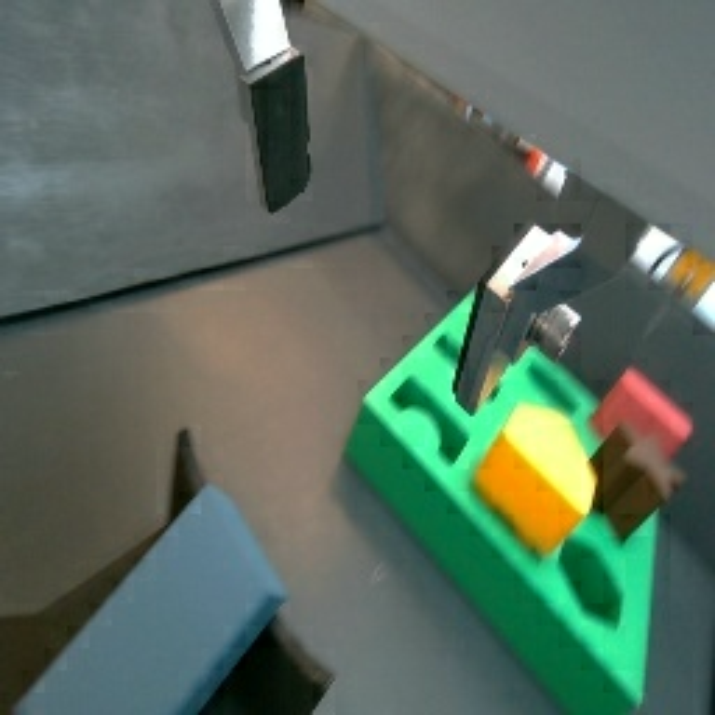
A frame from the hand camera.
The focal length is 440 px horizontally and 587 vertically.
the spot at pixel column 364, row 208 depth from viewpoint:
0.594 metres
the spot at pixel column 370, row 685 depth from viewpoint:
0.266 metres
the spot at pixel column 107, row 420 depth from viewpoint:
0.301 metres
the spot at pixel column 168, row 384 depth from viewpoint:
0.338 metres
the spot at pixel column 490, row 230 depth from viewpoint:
0.549 metres
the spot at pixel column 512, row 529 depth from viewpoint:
0.311 metres
